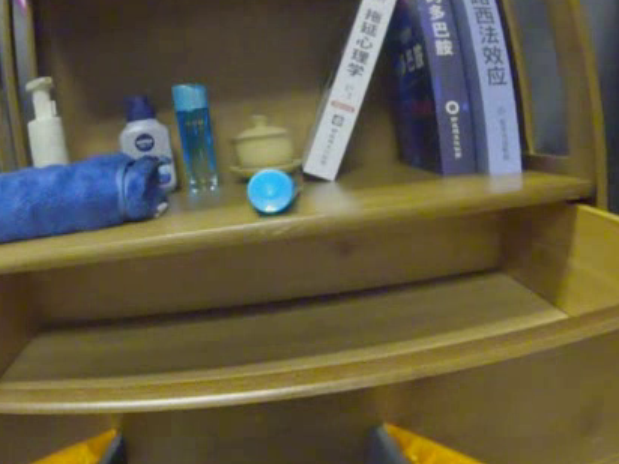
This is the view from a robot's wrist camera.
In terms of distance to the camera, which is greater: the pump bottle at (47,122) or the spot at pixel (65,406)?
pump bottle at (47,122)
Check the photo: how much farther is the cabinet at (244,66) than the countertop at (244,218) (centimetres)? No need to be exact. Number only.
29
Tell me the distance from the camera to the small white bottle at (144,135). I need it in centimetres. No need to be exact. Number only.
56
